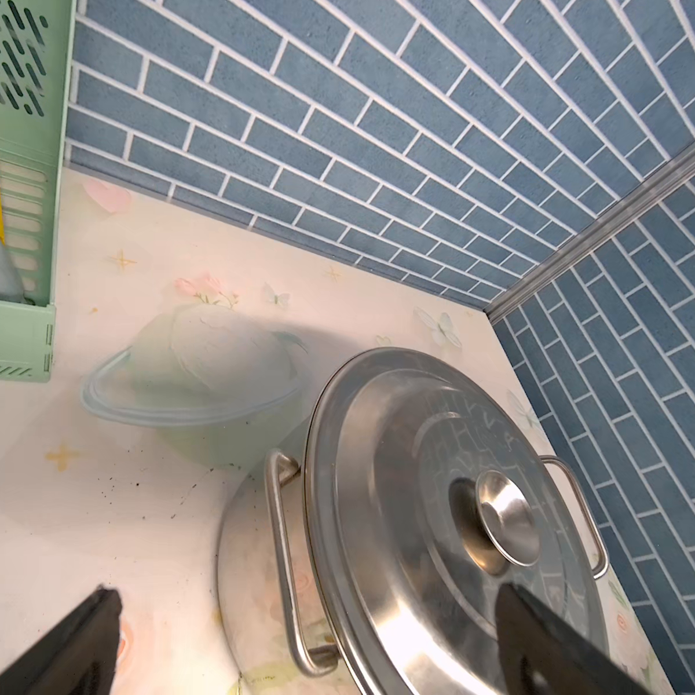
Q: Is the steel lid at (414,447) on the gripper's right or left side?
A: Looks like right.
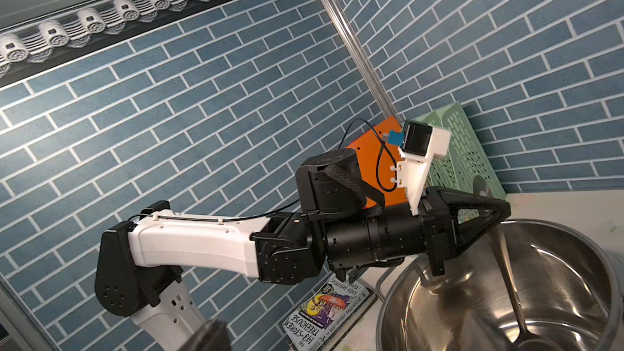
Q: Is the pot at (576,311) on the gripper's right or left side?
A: Looks like right.
